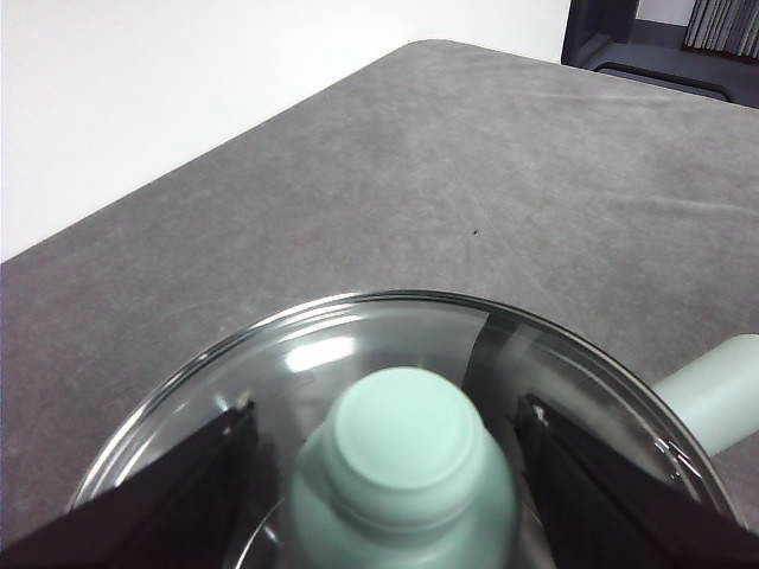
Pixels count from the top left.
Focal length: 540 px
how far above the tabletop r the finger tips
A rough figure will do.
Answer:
~17 centimetres
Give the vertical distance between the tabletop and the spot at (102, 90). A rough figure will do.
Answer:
~9 centimetres
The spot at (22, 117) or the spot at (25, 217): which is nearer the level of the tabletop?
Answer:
The spot at (25, 217)
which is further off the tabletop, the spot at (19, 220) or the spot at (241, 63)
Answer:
The spot at (241, 63)
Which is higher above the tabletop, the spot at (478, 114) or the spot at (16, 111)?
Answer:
The spot at (16, 111)
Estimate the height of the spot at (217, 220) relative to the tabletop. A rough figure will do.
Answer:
~0 centimetres
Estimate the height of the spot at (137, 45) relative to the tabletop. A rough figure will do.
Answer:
~11 centimetres
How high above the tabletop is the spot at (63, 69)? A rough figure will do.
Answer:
~11 centimetres
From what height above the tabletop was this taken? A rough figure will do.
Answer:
~27 centimetres
